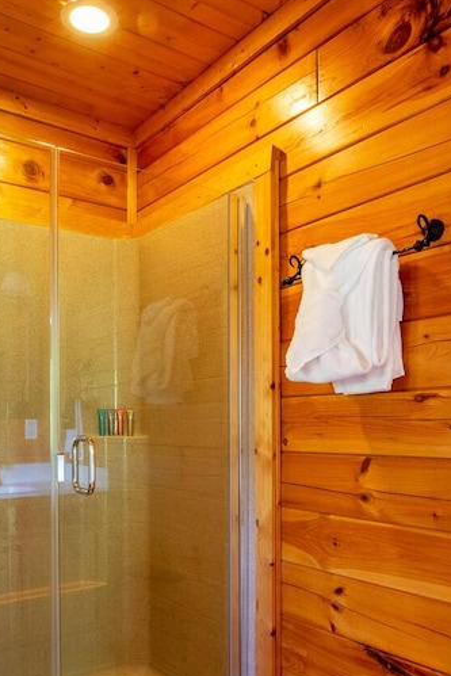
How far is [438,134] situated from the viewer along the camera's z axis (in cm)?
169

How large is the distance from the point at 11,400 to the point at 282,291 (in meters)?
1.07

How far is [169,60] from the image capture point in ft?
8.40

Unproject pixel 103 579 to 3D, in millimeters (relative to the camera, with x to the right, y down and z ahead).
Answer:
(-499, 988, 2301)

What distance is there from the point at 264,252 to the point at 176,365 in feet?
1.89

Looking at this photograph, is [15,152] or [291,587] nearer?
[291,587]

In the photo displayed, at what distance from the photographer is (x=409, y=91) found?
178 centimetres

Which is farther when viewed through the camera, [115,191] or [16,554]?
[115,191]

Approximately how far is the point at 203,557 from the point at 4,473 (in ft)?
2.74

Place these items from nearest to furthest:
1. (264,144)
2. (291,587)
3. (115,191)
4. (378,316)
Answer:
1. (378,316)
2. (291,587)
3. (264,144)
4. (115,191)

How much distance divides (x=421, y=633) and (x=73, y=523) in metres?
1.33

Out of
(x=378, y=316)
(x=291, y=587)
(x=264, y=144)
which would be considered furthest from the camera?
(x=264, y=144)

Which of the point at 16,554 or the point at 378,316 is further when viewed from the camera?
the point at 16,554

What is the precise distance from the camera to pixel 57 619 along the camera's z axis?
6.87 feet

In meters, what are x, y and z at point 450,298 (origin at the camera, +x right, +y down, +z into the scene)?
(0.57, -0.09, 1.60)

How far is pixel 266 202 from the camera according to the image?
2199 millimetres

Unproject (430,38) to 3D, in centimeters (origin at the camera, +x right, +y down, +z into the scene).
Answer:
(54, -78, 175)

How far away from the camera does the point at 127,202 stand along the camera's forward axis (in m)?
2.96

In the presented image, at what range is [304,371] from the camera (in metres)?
1.76

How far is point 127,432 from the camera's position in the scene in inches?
94.4

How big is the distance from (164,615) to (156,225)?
66.2 inches

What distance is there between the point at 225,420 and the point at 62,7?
1558 mm

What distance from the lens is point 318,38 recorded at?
6.92 feet
